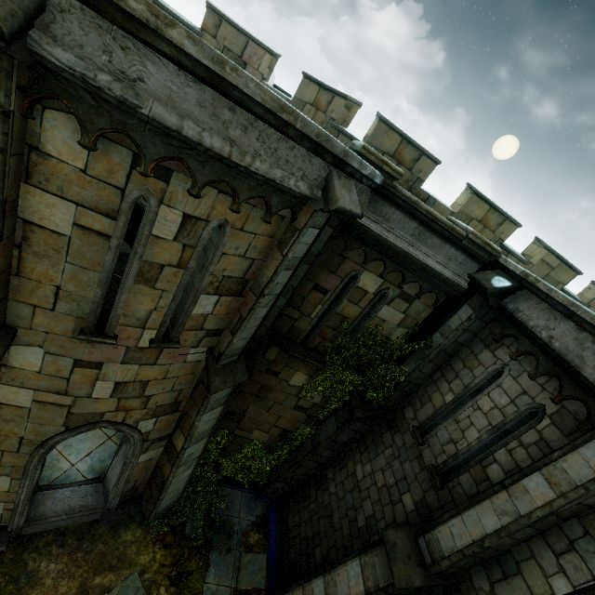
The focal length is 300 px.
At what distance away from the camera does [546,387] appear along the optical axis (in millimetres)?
5234

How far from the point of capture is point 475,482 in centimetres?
557

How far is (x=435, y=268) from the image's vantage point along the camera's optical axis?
6.73 meters

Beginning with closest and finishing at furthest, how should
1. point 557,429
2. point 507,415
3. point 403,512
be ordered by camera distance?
point 557,429 < point 507,415 < point 403,512

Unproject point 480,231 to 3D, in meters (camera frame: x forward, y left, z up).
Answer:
(10.39, -6.38, 2.29)

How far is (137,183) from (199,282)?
169 centimetres

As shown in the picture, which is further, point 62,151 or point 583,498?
point 583,498

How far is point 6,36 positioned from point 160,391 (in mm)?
5550

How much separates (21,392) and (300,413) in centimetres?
666

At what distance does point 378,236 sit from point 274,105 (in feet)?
12.2

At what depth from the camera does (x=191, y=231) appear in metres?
4.12

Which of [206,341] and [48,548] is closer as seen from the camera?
[206,341]

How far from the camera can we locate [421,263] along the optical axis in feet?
21.7

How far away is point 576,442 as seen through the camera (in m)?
4.19

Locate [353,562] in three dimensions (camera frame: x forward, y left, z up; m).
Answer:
(6.11, -1.16, -5.45)

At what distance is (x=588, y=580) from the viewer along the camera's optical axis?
12.8ft

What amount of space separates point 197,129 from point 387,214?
4.26m

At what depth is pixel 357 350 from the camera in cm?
795

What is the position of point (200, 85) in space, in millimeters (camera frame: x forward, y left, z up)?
(2947, 962, 2105)

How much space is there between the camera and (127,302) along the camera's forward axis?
4.50 metres

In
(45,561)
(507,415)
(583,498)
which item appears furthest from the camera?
(45,561)

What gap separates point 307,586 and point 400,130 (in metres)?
11.8

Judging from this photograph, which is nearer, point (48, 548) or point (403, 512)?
point (403, 512)
